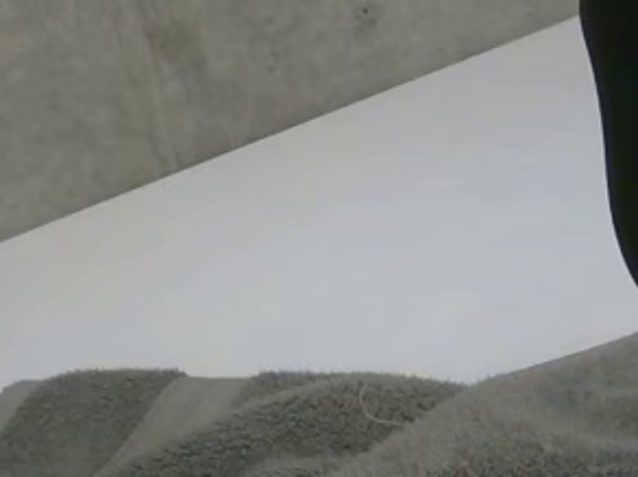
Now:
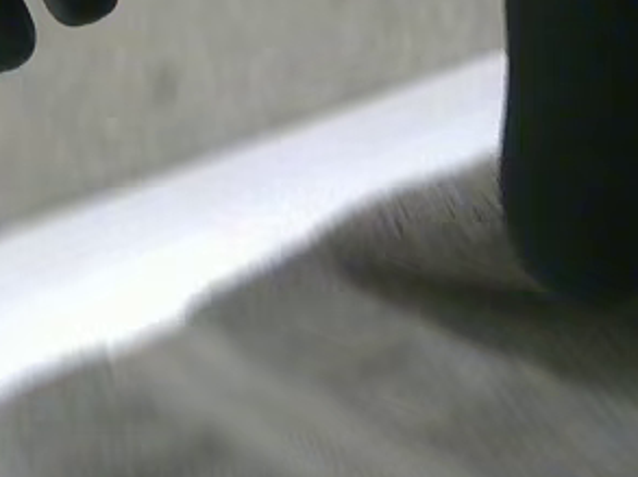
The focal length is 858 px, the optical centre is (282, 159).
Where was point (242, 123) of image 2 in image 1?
[433, 50]
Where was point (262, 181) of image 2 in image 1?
[459, 117]
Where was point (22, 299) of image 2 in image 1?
[269, 223]
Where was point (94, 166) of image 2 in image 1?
[305, 92]
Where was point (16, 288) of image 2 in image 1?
[260, 211]
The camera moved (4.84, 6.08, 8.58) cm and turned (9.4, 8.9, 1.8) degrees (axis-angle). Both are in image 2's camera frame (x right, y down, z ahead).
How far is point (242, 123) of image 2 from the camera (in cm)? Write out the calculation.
Match in image 1: (433, 50)
Lens distortion: small
Without the rotation = (433, 50) rotated by (-9.4, -8.9, -1.8) degrees = (296, 190)
Parallax in y = 190 - 123 = 67 px
Pixels from centre = 190 - 159 = 31 px
Depth = (focal length · move down - pixels from centre · move ahead) / parallax = (858 · 6.08 - 31 · 8.58) / 67 = (5216.64 - 265.98) / 67 = 4950.66 / 67 = 73.9 cm
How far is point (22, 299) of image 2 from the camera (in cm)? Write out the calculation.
Match in image 1: (269, 223)
Lens distortion: small
Without the rotation = (269, 223) rotated by (-9.4, -8.9, -1.8) degrees = (136, 372)
Parallax in x = 136 - 22 = 114 px
Pixels from centre = 136 - 282 = -146 px
Depth = (focal length · move right - pixels from centre · move ahead) / parallax = (858 · 4.84 - (-146) · 8.58) / 114 = (4152.72 - (-1252.68)) / 114 = 5405.4 / 114 = 47.4 cm
